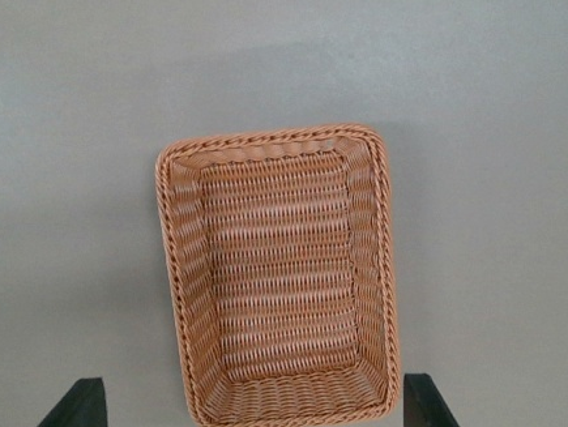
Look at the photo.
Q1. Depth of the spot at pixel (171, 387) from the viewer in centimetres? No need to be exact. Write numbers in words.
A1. sixty-four centimetres

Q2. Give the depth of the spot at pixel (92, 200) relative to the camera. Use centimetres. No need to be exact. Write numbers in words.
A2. sixty centimetres

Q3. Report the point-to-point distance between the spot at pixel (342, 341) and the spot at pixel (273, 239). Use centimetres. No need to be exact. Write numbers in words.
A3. fifteen centimetres

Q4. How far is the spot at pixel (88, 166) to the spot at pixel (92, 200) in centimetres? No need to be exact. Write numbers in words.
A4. four centimetres

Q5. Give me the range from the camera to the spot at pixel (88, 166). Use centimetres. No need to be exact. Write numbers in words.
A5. fifty-nine centimetres

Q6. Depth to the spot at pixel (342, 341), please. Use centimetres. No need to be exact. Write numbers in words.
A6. sixty-three centimetres

